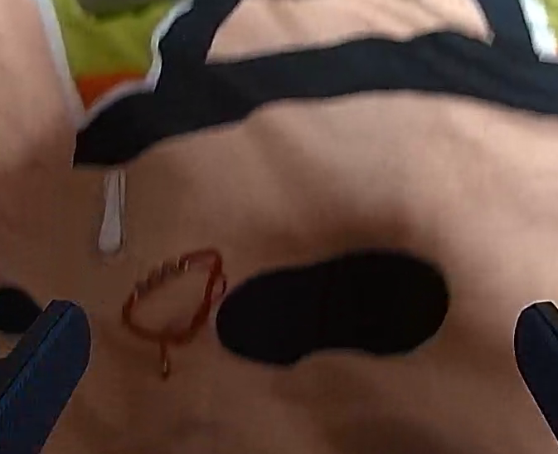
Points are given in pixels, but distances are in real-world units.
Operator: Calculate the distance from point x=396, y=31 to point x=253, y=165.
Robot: The distance is about 12.5 centimeters.
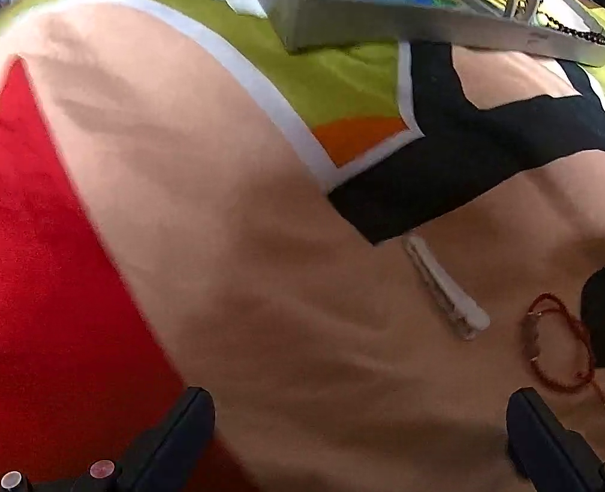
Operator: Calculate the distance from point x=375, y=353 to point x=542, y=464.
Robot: The distance is about 7.4 centimeters.
